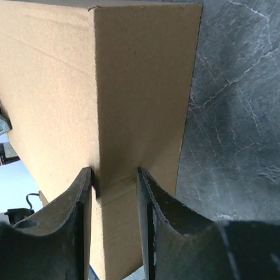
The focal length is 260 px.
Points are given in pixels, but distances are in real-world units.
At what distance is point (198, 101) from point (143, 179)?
0.178 feet

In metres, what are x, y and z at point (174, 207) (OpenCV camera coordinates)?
(0.012, 0.023, 0.089)

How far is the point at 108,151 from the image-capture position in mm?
127

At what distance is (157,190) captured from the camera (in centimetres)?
10.8

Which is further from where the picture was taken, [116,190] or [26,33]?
[26,33]

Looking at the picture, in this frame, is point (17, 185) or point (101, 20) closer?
point (101, 20)

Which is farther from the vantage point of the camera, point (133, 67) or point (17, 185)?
point (17, 185)

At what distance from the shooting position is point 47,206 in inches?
3.48

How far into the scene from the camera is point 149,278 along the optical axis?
3.92 inches

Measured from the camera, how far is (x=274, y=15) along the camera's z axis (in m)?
0.099

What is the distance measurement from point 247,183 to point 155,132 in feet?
0.172

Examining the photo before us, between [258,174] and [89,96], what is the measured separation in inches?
3.35

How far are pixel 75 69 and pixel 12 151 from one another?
657mm

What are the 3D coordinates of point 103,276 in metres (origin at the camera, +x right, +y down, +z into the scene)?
(-0.026, 0.097, 0.178)

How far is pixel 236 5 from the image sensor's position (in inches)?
4.35

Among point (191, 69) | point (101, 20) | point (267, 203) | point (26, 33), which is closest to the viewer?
point (101, 20)

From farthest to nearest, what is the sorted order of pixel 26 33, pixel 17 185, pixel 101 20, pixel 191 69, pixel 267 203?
pixel 17 185, pixel 26 33, pixel 191 69, pixel 267 203, pixel 101 20

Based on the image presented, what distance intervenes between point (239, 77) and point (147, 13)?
0.049 meters

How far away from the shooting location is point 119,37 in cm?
10.5

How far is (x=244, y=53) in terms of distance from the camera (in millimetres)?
112

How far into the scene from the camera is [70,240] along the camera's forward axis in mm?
70

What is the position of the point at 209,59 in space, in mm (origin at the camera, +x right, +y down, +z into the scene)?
(34, -40, 130)
